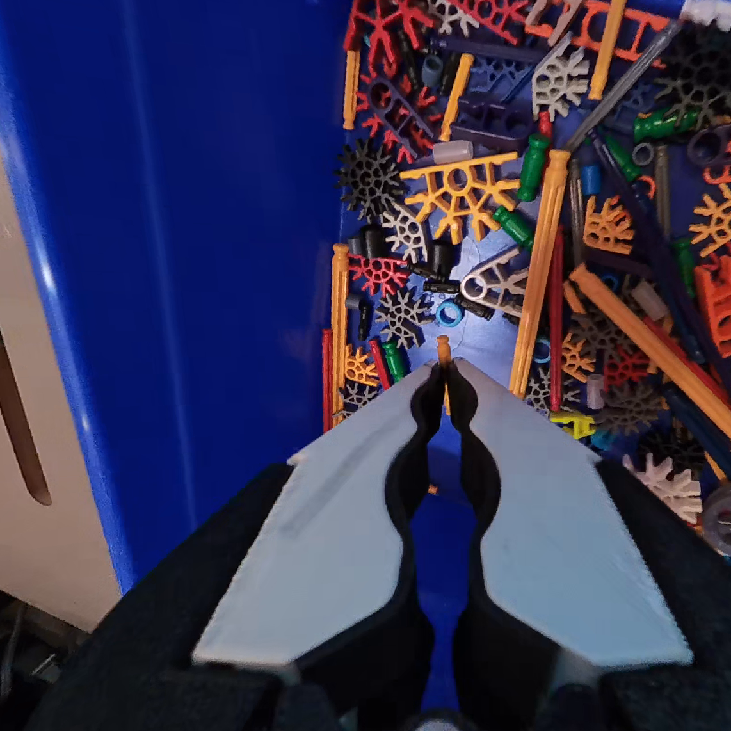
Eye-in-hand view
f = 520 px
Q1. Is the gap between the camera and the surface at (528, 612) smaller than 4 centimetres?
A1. No.

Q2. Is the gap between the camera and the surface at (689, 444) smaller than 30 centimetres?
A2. Yes.

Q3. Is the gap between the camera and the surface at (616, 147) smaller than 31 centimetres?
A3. Yes.

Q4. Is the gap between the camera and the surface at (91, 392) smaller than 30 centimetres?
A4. Yes.

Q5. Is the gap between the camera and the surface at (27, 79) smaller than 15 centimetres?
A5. Yes.

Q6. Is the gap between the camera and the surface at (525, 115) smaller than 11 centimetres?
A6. No.

